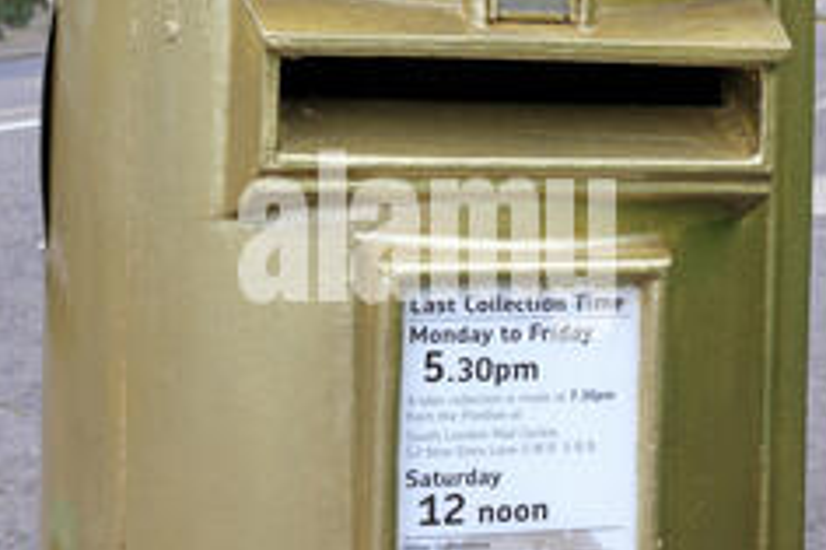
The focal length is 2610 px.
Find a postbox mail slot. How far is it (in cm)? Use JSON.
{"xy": [512, 110], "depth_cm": 151.7}
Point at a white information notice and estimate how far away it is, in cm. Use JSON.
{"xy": [519, 467], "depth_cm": 152.7}
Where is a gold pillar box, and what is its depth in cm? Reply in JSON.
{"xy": [407, 380], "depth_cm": 149.2}
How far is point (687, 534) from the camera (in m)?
1.564
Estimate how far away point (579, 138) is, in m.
1.510
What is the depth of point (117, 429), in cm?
154.7
